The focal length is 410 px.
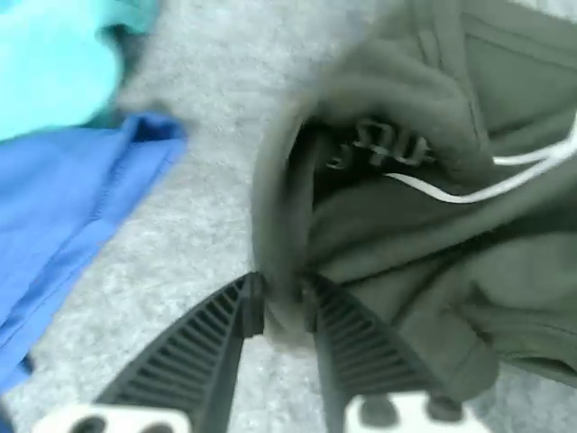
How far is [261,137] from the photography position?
0.595ft

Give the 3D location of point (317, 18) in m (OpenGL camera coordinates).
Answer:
(0.013, 0.086, -0.176)

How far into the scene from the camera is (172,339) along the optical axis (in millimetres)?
98

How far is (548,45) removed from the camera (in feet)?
0.520

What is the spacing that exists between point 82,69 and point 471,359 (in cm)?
18.7

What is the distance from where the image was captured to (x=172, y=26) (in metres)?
0.180

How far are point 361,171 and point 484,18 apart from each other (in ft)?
0.252

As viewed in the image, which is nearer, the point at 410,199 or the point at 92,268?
the point at 410,199

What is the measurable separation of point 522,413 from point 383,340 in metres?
0.134

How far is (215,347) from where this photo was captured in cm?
9.7

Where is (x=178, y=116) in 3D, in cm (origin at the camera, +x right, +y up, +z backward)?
(-4.9, 4.6, -18.4)

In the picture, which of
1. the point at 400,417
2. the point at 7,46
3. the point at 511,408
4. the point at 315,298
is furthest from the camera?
the point at 511,408

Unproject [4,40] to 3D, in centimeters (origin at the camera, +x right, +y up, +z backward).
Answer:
(-10.4, 6.6, -14.9)

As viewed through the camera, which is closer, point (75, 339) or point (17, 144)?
point (17, 144)

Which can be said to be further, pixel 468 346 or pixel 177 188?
pixel 177 188

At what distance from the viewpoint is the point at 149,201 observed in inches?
7.41

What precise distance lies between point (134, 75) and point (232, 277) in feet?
0.332

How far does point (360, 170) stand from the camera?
16.1cm

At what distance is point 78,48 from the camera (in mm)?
151

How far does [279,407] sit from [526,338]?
0.110m

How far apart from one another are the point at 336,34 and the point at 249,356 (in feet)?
0.491

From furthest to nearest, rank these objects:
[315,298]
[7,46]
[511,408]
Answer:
[511,408] > [7,46] > [315,298]

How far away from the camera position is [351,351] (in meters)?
0.094
